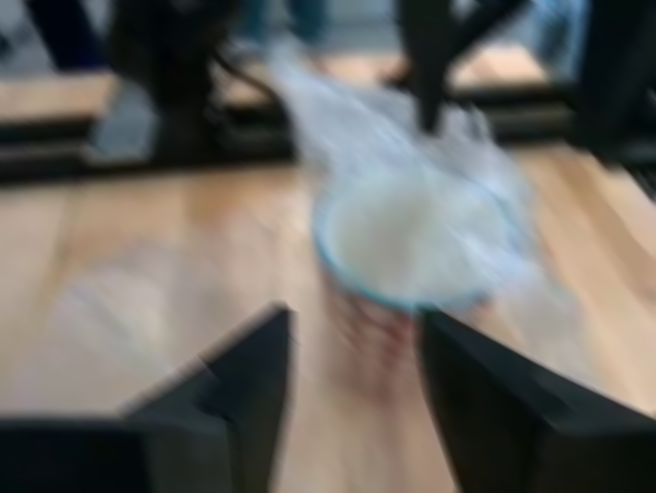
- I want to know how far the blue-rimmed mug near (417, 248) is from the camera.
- Around 19.4 centimeters.
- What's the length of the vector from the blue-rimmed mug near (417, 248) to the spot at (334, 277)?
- I'd say 3.8 centimeters.
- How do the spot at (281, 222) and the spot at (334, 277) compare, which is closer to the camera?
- The spot at (334, 277) is closer.
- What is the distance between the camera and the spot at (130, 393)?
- 26.1 centimeters.
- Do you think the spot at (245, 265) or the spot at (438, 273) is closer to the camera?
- Going with the spot at (438, 273).
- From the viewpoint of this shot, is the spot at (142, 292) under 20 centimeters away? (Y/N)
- N
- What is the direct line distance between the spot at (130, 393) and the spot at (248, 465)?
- Somewhere around 23.1 centimeters.
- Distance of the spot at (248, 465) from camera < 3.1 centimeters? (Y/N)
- N
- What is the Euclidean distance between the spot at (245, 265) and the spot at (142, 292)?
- Roughly 7.4 centimeters in a straight line.
